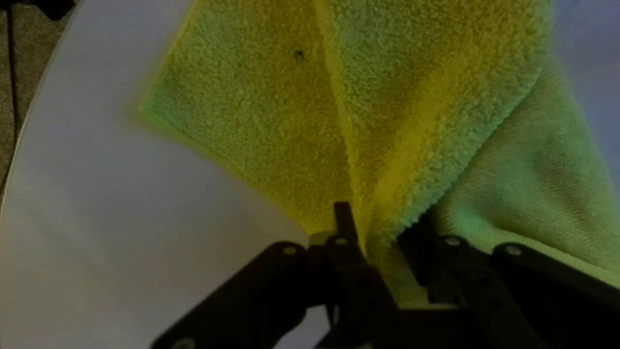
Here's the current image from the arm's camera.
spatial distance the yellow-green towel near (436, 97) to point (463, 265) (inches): 2.8
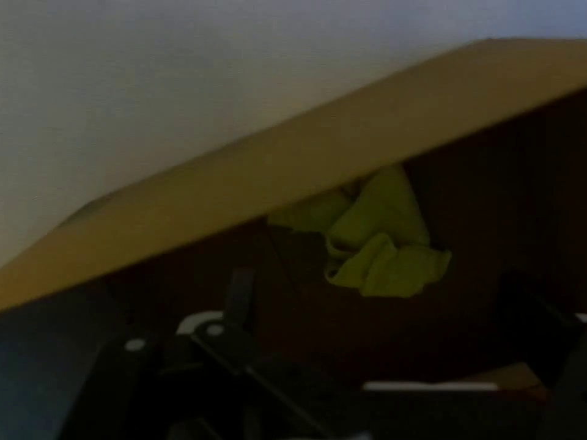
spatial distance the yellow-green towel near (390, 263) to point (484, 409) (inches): 15.3
